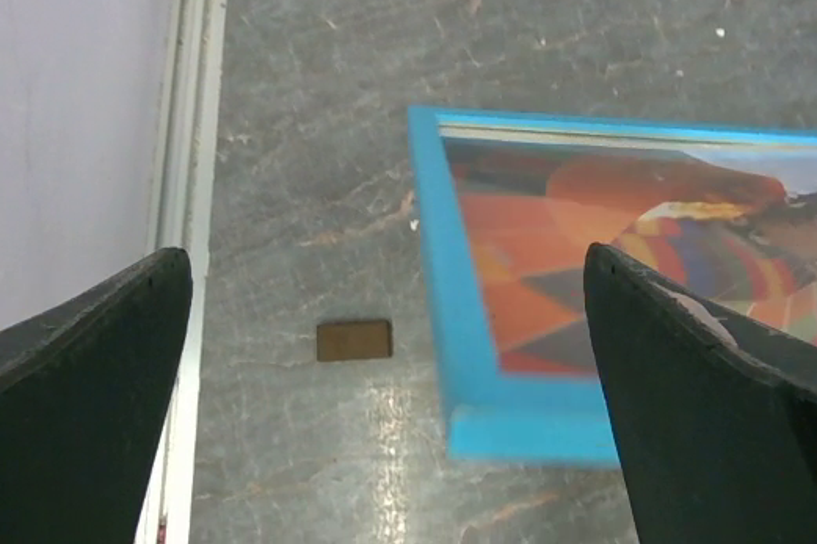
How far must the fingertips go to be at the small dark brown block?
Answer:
About 42.4 cm from the small dark brown block.
